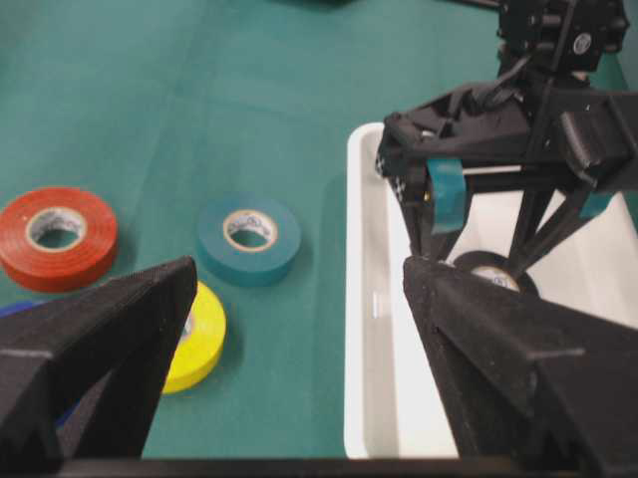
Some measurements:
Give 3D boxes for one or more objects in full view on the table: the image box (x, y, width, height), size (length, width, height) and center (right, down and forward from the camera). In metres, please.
1. blue tape roll: [198, 193, 103, 93], [0.067, 0.067, 0.018], [-0.048, 0.003, 0.441] m

